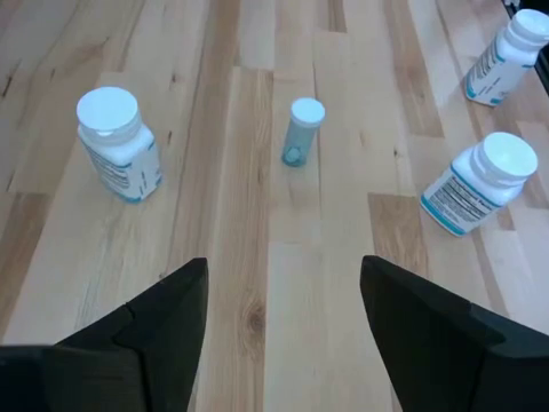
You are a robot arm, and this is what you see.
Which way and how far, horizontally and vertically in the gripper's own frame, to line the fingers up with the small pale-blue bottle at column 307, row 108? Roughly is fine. right: 3 centimeters, up: 3 centimeters
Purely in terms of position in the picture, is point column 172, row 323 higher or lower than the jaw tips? lower
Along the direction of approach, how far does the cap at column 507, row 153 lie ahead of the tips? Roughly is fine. 16 centimeters
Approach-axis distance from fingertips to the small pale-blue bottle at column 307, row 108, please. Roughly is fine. 20 centimeters
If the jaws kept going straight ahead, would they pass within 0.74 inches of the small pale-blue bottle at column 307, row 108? no
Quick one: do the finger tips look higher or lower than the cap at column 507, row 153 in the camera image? lower
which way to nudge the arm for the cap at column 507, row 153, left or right right
